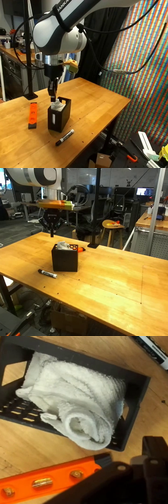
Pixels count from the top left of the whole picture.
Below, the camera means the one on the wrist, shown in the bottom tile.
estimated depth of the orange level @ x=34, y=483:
368 millimetres
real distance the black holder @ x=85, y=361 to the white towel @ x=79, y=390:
26 millimetres
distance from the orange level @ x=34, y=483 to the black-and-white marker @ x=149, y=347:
268 millimetres
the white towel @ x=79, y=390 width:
62 millimetres
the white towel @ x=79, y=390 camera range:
210 millimetres
